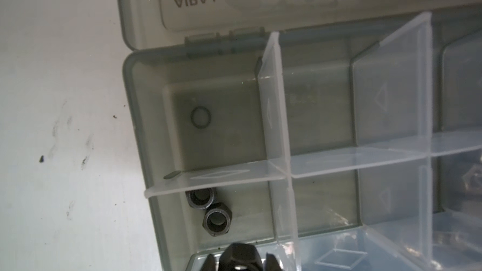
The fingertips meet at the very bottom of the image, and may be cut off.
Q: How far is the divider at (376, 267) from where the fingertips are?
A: 3.4 inches
